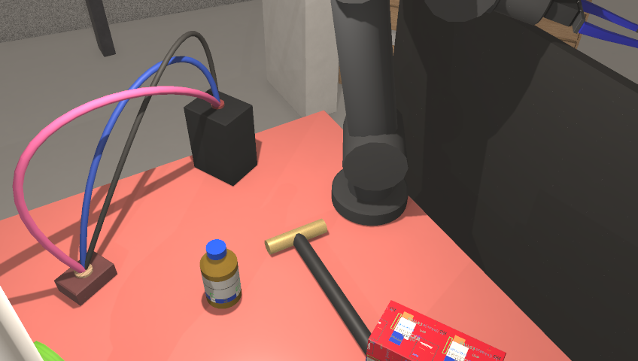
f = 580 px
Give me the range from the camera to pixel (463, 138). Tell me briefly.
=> Somewhere near 1.22 meters.
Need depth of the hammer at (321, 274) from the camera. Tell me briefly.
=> Close to 0.94 meters.
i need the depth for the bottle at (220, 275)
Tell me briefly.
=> Somewhere near 0.87 meters.
